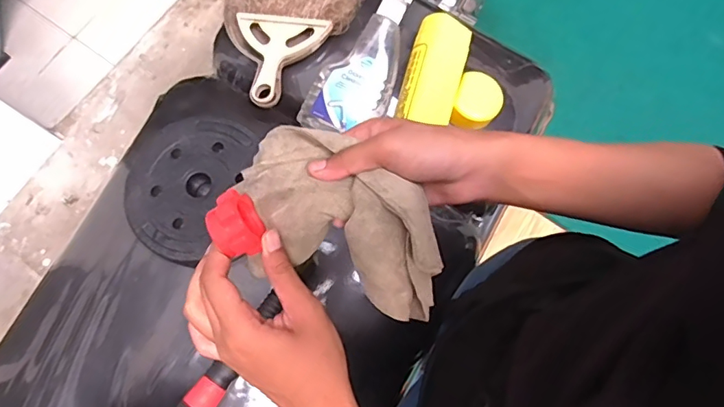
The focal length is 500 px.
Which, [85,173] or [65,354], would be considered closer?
[65,354]

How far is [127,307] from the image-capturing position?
548mm

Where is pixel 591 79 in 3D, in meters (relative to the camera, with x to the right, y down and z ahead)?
(0.647, -0.351, 1.463)

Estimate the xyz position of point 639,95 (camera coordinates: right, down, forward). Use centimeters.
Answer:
(75.3, -29.3, 141.3)

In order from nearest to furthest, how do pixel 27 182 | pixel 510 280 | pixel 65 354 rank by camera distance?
pixel 510 280
pixel 65 354
pixel 27 182

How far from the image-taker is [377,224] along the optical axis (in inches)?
11.97

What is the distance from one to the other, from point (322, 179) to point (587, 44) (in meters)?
1.386

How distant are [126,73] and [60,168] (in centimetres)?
29.8

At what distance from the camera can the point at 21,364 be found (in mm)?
560

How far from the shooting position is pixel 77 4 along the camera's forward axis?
1636 millimetres

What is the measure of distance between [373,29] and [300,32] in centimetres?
9.5

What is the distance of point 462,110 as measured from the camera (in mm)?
615

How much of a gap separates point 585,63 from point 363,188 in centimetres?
137.9

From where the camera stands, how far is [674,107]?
55.55 inches

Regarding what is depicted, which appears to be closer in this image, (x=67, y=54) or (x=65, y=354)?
(x=65, y=354)

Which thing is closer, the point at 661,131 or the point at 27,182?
the point at 27,182

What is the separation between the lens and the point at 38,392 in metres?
0.538

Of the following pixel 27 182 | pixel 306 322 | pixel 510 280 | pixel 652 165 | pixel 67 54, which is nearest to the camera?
pixel 306 322

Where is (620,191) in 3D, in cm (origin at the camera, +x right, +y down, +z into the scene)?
(17.0, -0.8, 33.9)

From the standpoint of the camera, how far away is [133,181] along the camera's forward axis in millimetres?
555

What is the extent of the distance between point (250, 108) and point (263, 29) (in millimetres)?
108

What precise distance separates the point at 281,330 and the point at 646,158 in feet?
0.863

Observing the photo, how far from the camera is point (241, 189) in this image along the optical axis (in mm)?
329
